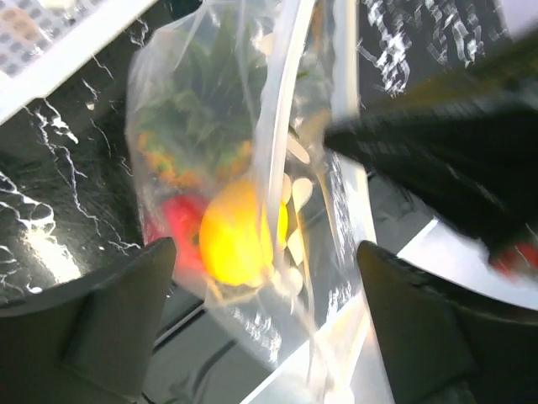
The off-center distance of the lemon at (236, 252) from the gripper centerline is 1 inch to the left.
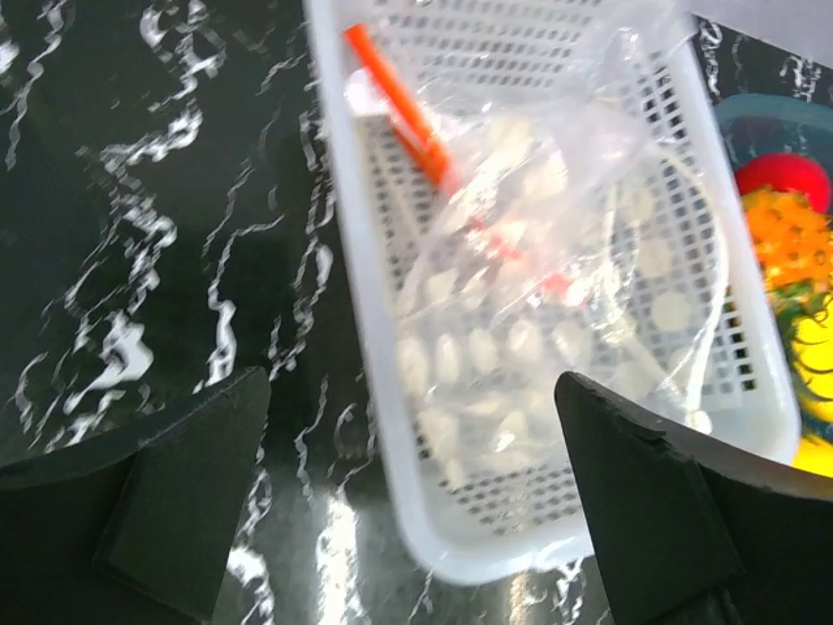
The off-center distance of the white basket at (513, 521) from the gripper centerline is 2 inches to the right.
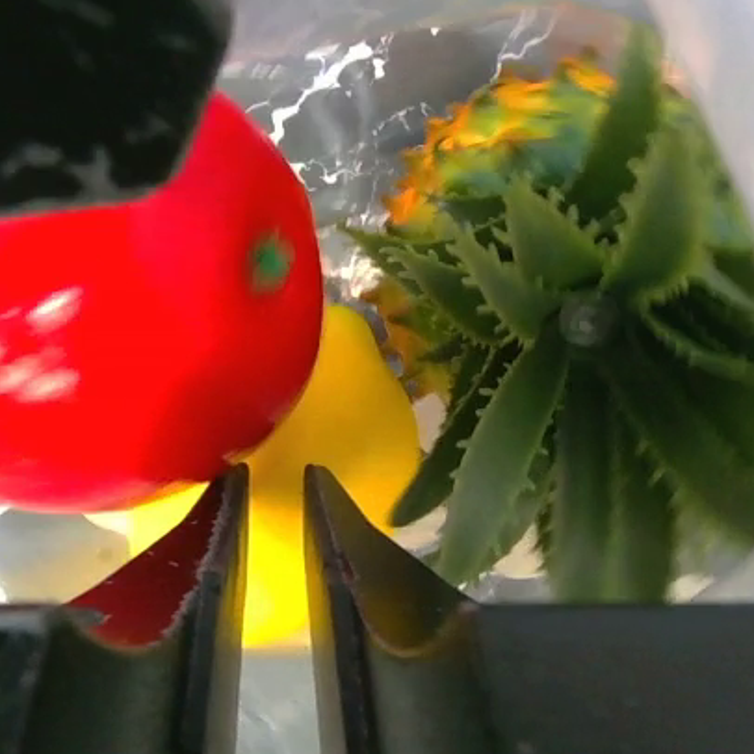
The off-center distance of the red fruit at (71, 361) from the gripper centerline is 1 inch to the left.
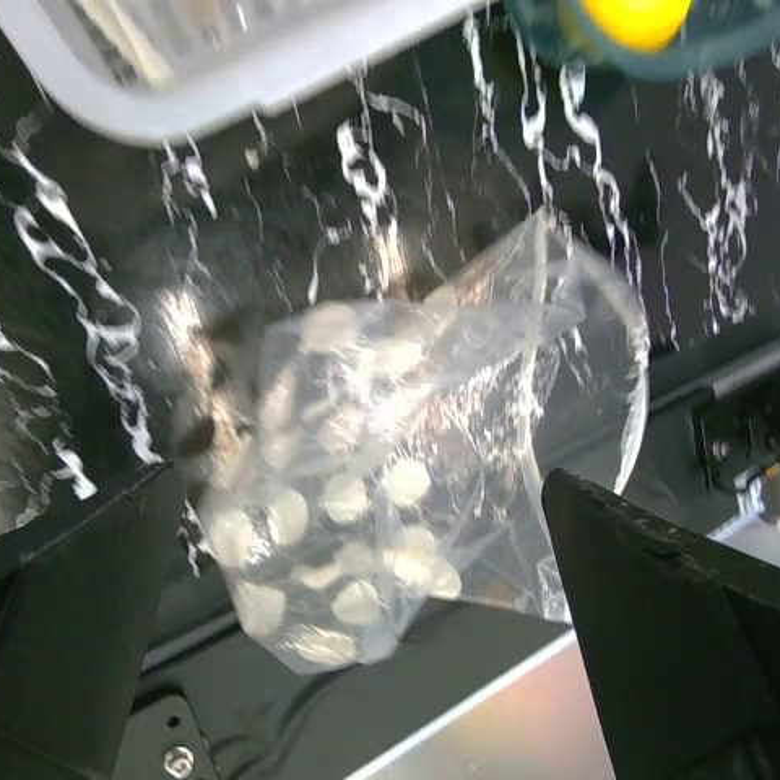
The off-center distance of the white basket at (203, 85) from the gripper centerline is 2 inches to the left.
